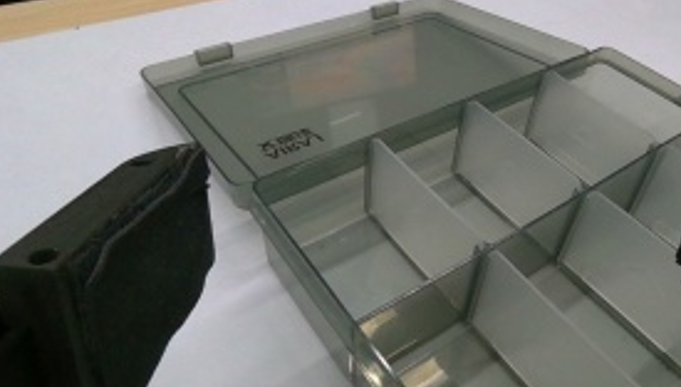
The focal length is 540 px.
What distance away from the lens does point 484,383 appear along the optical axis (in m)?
0.175

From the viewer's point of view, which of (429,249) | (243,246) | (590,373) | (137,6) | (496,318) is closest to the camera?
(590,373)

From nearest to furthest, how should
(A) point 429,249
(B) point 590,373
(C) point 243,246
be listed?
(B) point 590,373
(A) point 429,249
(C) point 243,246

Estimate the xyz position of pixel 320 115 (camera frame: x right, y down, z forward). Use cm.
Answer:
(-0.9, -4.0, 27.4)

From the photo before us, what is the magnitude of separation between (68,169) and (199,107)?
63 millimetres

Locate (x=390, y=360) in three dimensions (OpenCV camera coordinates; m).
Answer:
(0.017, 0.055, 0.178)

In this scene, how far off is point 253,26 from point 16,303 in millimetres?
300

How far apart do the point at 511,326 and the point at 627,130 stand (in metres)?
0.104

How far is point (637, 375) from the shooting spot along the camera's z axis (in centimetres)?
17.3

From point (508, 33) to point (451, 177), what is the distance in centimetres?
11.9

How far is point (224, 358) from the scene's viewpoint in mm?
185

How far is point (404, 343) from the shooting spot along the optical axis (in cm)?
17.6

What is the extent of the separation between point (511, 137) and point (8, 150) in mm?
220

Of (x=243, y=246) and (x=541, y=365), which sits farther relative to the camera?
(x=243, y=246)

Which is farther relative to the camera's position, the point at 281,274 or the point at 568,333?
the point at 281,274

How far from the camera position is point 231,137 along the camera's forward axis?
0.837 feet

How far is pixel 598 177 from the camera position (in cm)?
23.2

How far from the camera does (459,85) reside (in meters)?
0.294

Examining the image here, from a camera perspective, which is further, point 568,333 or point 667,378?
point 667,378

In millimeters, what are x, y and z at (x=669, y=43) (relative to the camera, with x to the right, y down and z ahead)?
(228, -104, 341)

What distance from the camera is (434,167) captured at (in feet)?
0.814

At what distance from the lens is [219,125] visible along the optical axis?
0.264m

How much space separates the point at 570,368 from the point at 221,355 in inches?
4.34
